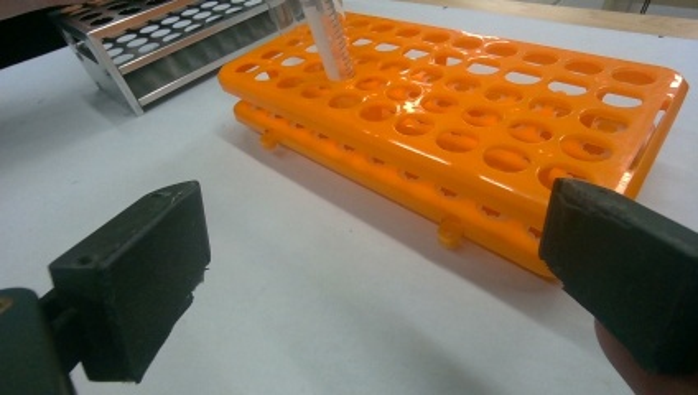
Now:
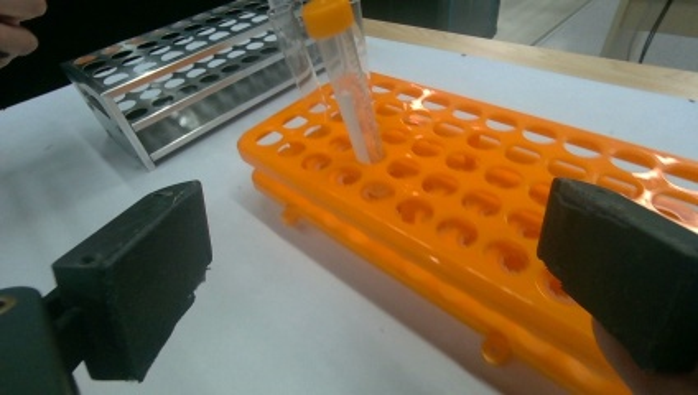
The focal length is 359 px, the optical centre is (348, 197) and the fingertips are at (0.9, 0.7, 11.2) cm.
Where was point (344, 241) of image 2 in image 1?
[318, 157]
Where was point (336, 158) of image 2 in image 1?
[310, 79]
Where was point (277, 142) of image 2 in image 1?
[255, 70]
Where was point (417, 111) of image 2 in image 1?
[388, 40]
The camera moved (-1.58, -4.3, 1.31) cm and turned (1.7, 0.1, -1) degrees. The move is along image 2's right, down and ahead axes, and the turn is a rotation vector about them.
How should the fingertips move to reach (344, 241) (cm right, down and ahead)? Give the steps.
Match in image 1: (318, 157)
Lens distortion: small
With the camera's turn undone = (318, 157) rotated by (-1.7, -0.1, 1) degrees = (318, 167)
Shift in y = 167 - 241 = -74 px
Pixels from centre = 167 - 197 = -30 px
Depth = (focal length * move down - pixels from centre * move ahead) / shift = (359 * (-4.3) - (-30) * 1.31) / (-74) = (-1543.7 - (-39.3)) / (-74) = -1504.4 / (-74) = 20.3 cm
Right of the camera = (x - centre x) * depth / focal length = (344 - 348) * 20.3 / 359 = -0.2 cm
Down from the camera = (y - centre y) * depth / focal length = (241 - 197) * 20.3 / 359 = 2.5 cm
From the fingertips = (right, down, depth) - fingertips = (-0.2, 2.5, 20.3) - (0.9, 0.7, 11.2) = (-1.1, 1.8, 9.1) cm
Between the fingers? no
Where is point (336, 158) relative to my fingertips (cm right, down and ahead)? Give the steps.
Match in image 1: (310, 79)
Lens distortion: small
With the camera's turn undone = (310, 79) rotated by (-1.7, -0.1, 1) degrees = (312, 90)
Shift in y = 90 - 158 = -68 px
Pixels from centre = 90 - 197 = -107 px
Depth = (focal length * move down - pixels from centre * move ahead) / shift = (359 * (-4.3) - (-107) * 1.31) / (-68) = (-1543.7 - (-140.17)) / (-68) = -1403.53 / (-68) = 20.6 cm
Right of the camera = (x - centre x) * depth / focal length = (336 - 348) * 20.6 / 359 = -0.7 cm
Down from the camera = (y - centre y) * depth / focal length = (158 - 197) * 20.6 / 359 = -2.2 cm
From the fingertips = (right, down, depth) - fingertips = (-0.7, -2.2, 20.6) - (0.9, 0.7, 11.2) = (-1.6, -2.9, 9.4) cm
Between the fingers? no
